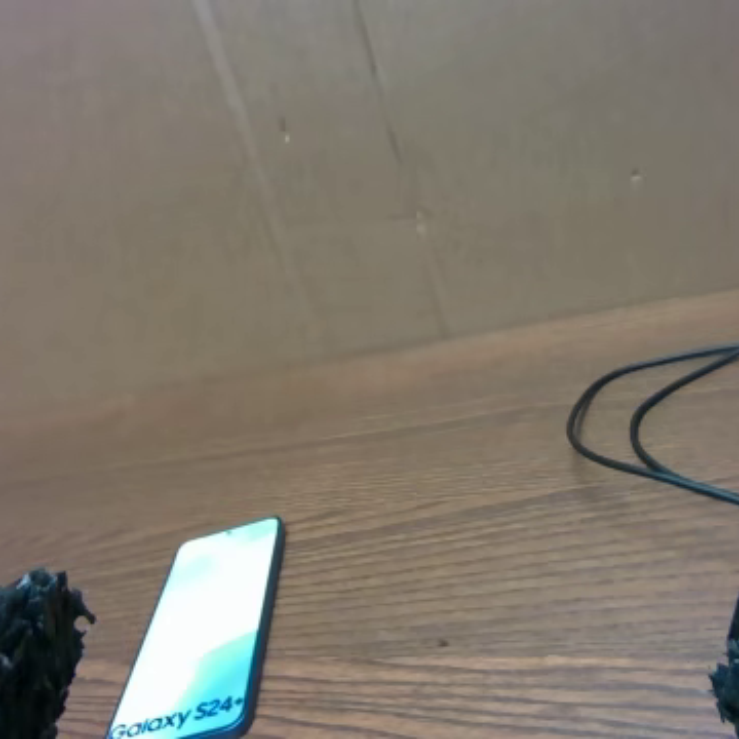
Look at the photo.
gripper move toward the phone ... 11 centimeters to the left, 22 centimeters down, 17 centimeters forward
